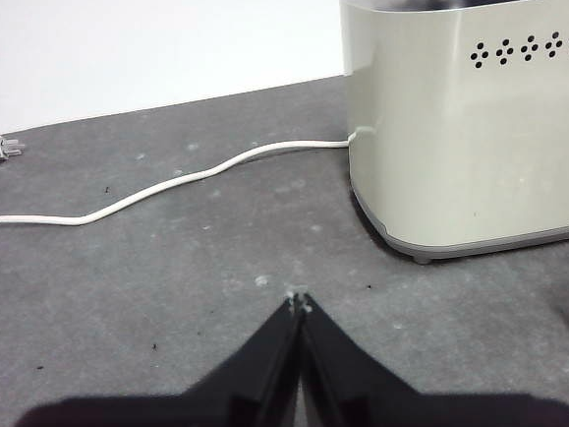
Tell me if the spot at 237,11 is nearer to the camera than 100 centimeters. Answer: yep
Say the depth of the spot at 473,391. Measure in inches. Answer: Roughly 9.1 inches from the viewpoint.
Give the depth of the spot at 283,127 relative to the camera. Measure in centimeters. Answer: The depth is 59.4 centimeters.
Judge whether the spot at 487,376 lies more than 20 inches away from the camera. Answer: nope
